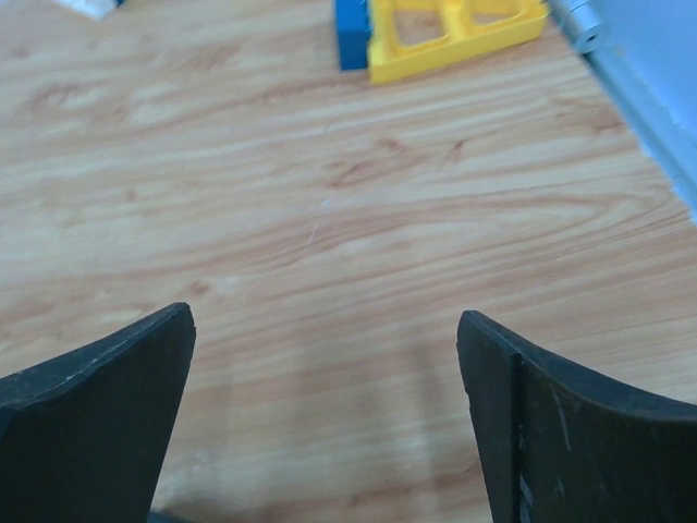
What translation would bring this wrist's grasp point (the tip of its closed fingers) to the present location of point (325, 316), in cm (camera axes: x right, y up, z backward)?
(-0.4, -1.0, -8.2)

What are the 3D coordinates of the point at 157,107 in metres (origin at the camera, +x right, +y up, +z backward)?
(-0.131, 0.106, -0.317)

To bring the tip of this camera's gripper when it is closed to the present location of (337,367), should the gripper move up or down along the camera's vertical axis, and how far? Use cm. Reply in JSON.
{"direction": "down", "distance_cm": 3.2}

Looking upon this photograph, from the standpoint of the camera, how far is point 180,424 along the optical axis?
20.9 centimetres

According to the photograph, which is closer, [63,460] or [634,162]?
[63,460]

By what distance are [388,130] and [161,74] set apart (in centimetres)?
17.5

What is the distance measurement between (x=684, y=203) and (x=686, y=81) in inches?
3.97

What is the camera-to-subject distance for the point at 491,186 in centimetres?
26.3

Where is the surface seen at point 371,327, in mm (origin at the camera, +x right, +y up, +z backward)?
(11, -32, -227)

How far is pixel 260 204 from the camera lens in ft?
0.88

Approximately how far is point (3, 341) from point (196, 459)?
12.5 centimetres

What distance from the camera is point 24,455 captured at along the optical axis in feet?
0.23

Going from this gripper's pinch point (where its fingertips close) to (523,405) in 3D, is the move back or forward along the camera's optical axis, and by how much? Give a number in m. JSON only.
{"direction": "back", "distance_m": 0.056}

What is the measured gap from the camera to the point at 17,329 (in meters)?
0.24

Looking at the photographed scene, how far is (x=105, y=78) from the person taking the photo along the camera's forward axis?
0.34m

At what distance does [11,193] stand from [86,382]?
0.27m

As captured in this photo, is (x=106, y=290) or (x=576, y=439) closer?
(x=576, y=439)

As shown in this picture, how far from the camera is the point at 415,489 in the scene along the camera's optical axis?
7.47 inches

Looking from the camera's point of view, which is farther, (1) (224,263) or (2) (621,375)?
(1) (224,263)

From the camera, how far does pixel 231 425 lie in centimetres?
20.8

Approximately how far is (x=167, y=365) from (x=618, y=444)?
0.11 m

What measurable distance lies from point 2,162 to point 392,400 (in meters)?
0.29

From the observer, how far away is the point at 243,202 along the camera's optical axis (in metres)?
0.27

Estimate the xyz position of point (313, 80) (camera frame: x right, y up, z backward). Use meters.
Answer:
(-0.024, 0.125, -0.320)

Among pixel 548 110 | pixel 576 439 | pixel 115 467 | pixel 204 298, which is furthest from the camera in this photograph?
pixel 548 110

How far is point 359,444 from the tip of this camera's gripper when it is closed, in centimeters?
8.0

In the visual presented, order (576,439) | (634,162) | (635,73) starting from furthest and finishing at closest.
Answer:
(635,73), (634,162), (576,439)
